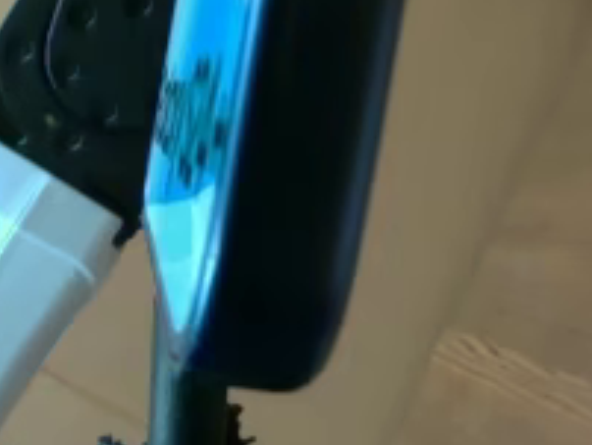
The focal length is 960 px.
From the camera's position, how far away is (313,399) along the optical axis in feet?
3.234

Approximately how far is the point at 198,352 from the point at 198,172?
0.012m

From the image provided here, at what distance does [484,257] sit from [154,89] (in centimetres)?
79.7

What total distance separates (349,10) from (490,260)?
94.7 centimetres

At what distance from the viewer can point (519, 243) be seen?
0.941 metres

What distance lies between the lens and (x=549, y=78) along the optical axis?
1.023 metres

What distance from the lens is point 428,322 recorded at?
1006mm

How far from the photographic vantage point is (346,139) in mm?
49

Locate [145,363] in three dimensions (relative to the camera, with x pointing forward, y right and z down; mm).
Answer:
(921, -146, 134)

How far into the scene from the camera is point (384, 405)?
100.2cm

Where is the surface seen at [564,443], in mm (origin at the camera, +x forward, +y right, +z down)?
(727, 191, 158)

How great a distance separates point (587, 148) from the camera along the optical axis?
35.83 inches

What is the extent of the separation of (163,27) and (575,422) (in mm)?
580

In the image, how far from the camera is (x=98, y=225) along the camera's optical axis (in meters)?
0.244

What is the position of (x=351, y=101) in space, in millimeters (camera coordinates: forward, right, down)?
(49, 3, -6)

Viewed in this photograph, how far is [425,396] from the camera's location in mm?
964
